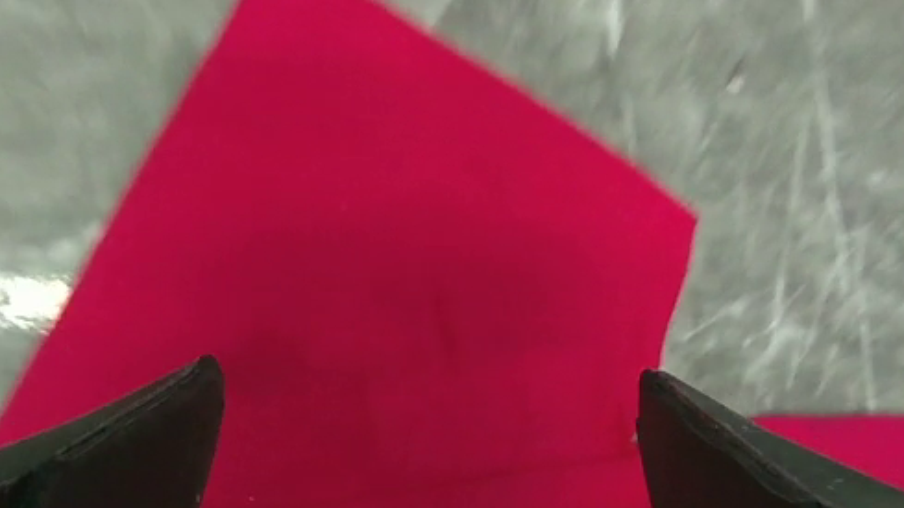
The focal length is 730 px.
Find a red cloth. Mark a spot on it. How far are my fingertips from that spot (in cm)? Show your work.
Where the fingertips would meet: at (427, 382), depth ≈ 14.9 cm
Red cloth: at (427, 281), depth ≈ 24.7 cm
Forward = object depth - fingertip depth = 24.7 - 14.9 = 9.8 cm
Right of the fingertips ≈ -0.4 cm
Down from the fingertips ≈ -2.3 cm
Distance = √(forward² + right² + down²) = √(9.8² + (-0.4)² + (-2.3)²) = 10.1 cm
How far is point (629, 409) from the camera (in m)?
0.272
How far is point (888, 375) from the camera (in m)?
0.321
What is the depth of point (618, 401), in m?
0.271
